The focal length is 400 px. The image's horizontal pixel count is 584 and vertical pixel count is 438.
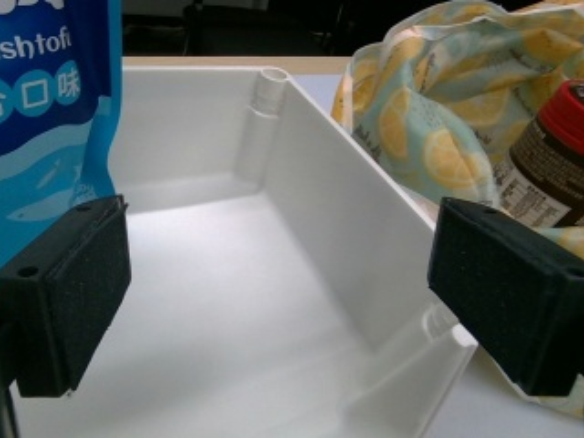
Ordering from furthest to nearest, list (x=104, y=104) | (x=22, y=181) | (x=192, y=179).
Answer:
1. (x=192, y=179)
2. (x=104, y=104)
3. (x=22, y=181)

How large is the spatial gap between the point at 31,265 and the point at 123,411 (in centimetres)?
12.1

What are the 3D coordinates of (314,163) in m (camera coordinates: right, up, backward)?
(0.013, 0.032, -0.234)

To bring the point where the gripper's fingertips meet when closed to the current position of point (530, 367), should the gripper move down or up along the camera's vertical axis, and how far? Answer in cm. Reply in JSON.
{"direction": "down", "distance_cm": 2.6}

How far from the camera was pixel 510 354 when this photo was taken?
0.268ft

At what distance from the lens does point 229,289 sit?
0.712 ft

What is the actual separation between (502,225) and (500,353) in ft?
0.087

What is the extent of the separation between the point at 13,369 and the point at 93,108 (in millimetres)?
133

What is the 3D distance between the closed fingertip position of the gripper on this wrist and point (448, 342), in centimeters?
6.8

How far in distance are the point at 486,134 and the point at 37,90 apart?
1.088 ft

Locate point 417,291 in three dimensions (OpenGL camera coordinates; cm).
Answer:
(5.4, -3.2, -18.0)

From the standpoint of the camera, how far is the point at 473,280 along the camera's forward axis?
9.1cm

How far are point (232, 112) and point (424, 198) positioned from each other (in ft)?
0.440

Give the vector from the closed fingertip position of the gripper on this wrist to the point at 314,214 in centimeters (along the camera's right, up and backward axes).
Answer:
(1.4, 0.5, -12.6)

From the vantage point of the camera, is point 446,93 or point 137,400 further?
point 446,93

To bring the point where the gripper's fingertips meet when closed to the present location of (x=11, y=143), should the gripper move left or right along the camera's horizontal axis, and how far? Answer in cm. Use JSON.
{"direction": "left", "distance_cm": 10.1}

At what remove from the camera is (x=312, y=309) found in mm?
223

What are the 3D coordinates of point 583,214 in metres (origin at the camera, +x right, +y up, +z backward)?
(0.132, 0.002, -0.192)

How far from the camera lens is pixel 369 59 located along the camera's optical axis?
0.861 feet

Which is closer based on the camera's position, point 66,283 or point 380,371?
point 66,283

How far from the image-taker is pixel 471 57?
10.92 inches

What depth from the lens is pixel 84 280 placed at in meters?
0.075

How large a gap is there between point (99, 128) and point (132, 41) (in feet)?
6.417

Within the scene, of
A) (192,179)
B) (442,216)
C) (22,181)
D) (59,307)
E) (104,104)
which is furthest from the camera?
(192,179)

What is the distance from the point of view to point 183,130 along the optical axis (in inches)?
9.68

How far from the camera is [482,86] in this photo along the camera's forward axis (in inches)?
11.90

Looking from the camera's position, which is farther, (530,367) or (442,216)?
(442,216)
